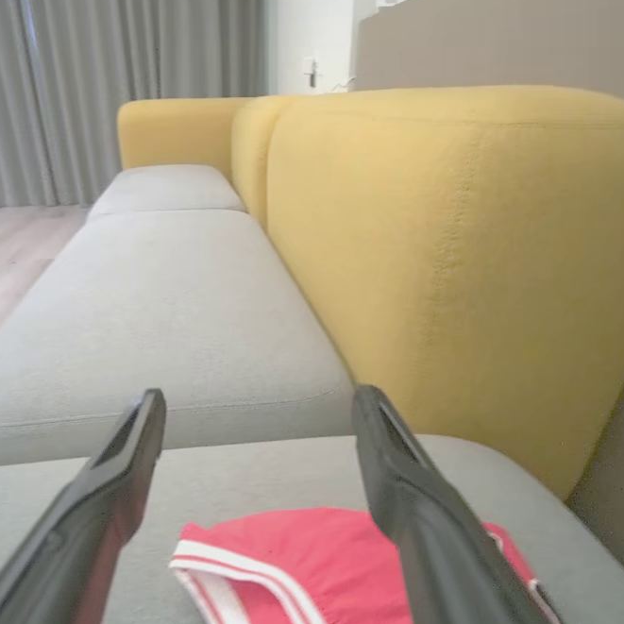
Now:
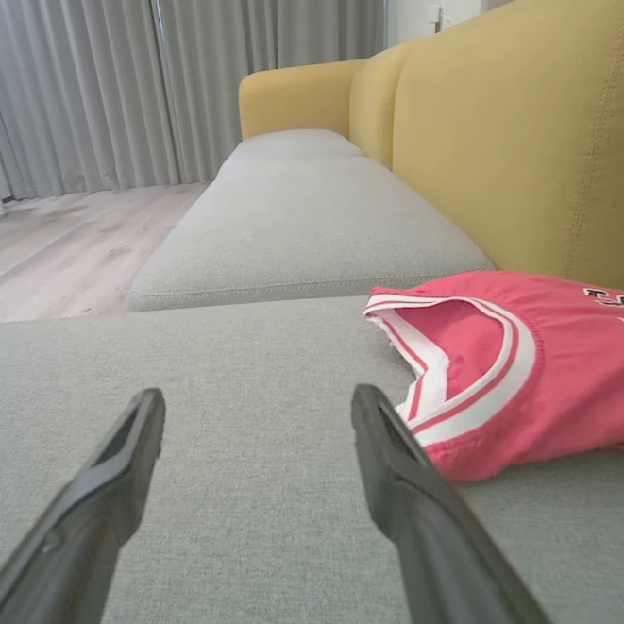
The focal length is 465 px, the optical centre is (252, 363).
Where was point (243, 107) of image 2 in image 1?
[121, 134]
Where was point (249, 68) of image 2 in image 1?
[130, 88]
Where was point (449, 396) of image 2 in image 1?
out of view
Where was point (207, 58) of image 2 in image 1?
[85, 76]
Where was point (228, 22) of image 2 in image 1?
[108, 41]
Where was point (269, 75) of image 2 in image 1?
[148, 104]
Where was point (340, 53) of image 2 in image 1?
[223, 77]
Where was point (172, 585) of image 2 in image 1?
out of view
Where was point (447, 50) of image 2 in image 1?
[310, 130]
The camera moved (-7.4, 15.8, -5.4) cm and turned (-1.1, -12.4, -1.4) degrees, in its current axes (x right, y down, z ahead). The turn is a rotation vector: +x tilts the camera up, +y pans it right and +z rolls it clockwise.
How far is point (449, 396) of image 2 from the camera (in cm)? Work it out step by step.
Match in image 1: out of view, so can't triangulate
Depth ≈ 24.6 cm
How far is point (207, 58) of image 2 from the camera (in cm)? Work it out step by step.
Match in image 1: (85, 76)
Lens distortion: small
Without the rotation = (85, 76) rotated by (1.1, 12.4, 1.4) degrees = (197, 76)
Shift in y = 76 - 58 = 18 px
Pixels from centre = 76 - 363 = -287 px
Depth = (focal length · move down - pixels from centre · move ahead) / shift = (465 · 15.8 - (-287) · (-5.4)) / 18 = (7347 - 1549.8) / 18 = 5797.2 / 18 = 322.1 cm
